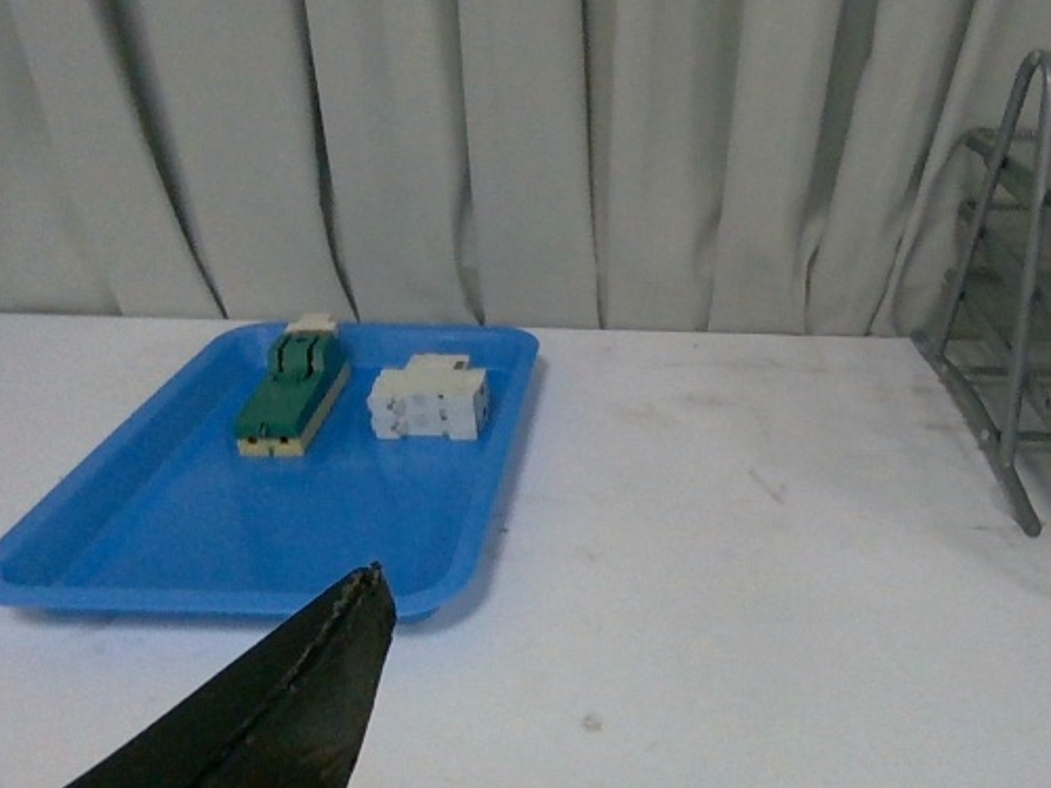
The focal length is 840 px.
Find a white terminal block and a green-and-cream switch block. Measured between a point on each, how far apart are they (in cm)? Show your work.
White terminal block: at (429, 402), depth ≈ 59.3 cm
Green-and-cream switch block: at (293, 394), depth ≈ 60.5 cm
Offset in the image plane ≈ 10.3 cm
Depth offset = 60.5 - 59.3 = 1.2 cm
Distance = √(offset in the image plane² + depth offset²) = √(10.3² + 1.2²) = 10.4 cm
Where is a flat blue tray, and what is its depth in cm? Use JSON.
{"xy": [118, 536], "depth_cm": 51.0}
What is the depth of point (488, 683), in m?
0.418
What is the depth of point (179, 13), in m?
0.611
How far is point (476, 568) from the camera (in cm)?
45.0
